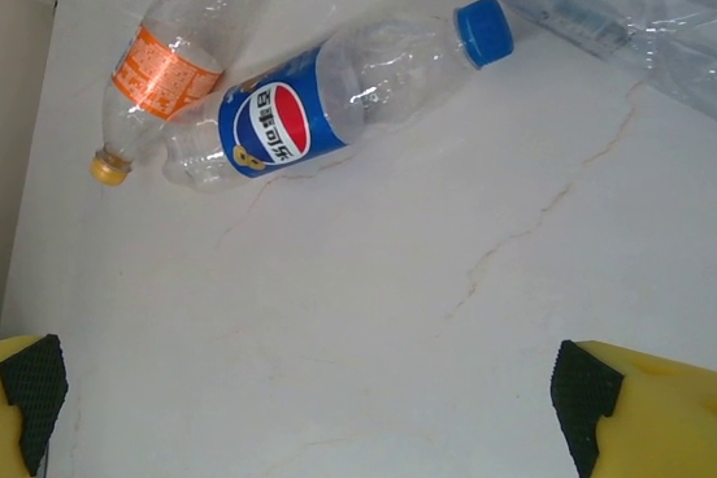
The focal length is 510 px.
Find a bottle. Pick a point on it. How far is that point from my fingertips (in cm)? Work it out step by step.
Where the fingertips would meet: pixel (308, 363), depth ~ 9.4 cm
Bottle: pixel (383, 69), depth ~ 27.1 cm
Forward = object depth - fingertip depth = 27.1 - 9.4 = 17.7 cm
Right of the fingertips ~ 4.2 cm
Down from the fingertips ~ -9.3 cm
Distance = sqrt(forward**2 + right**2 + down**2) = sqrt(17.7**2 + 4.2**2 + (-9.3)**2) = 20.4 cm
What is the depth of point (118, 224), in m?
0.467
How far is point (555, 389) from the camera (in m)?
0.095
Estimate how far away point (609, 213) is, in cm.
22.3
